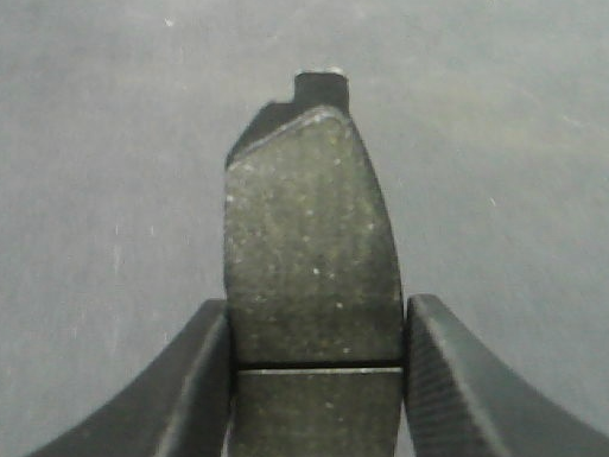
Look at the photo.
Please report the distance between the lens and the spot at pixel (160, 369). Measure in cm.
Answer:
The spot at pixel (160, 369) lies at roughly 9.3 cm from the camera.
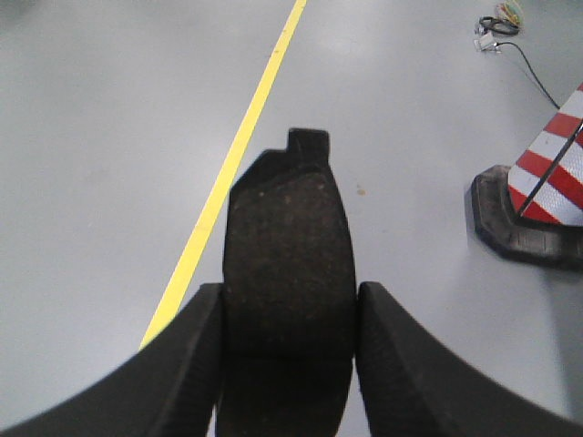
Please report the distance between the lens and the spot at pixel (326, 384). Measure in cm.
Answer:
The spot at pixel (326, 384) lies at roughly 11.2 cm from the camera.
